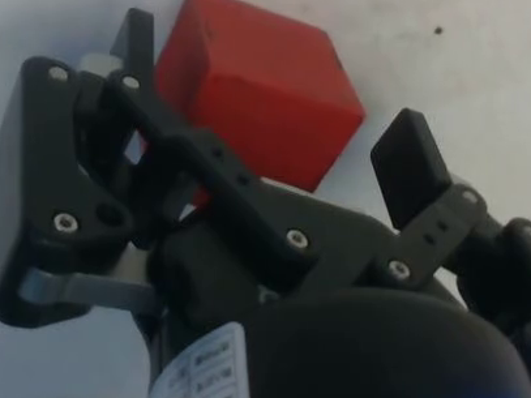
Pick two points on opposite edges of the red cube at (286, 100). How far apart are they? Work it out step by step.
Actual span ~ 6.6 cm
Endpoints: (164, 50), (357, 129)
Span in pixels = sqrt((357 - 164)**2 + (129 - 50)**2) = 209 px
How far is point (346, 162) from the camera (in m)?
0.302
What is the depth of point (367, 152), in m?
0.300
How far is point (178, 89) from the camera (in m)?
0.230
